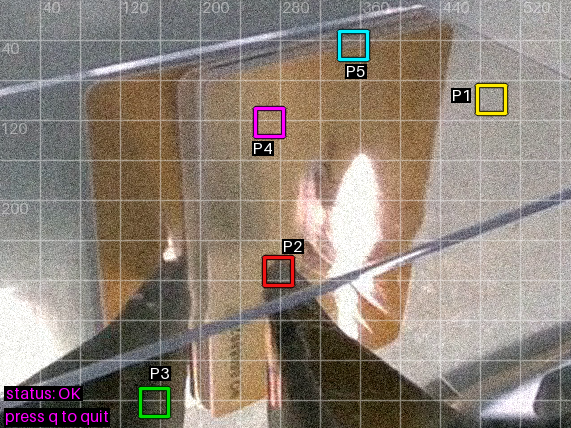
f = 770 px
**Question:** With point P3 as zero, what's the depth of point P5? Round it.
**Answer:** approx. 0.05 m

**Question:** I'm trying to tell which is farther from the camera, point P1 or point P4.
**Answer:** point P1

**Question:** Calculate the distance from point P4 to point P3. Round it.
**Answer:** approx. 0.07 m

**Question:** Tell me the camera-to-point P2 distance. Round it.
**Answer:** approx. 0.14 m

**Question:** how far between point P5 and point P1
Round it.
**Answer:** approx. 0.05 m

